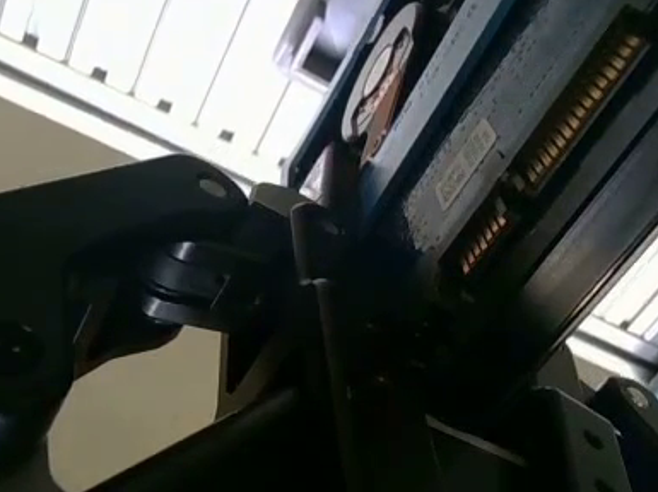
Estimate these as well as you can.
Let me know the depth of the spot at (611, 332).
48.4 cm.

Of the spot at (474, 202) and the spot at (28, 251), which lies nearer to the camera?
The spot at (28, 251).

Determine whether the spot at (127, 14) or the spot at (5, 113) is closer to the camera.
The spot at (127, 14).

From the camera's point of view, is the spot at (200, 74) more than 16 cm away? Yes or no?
Yes.

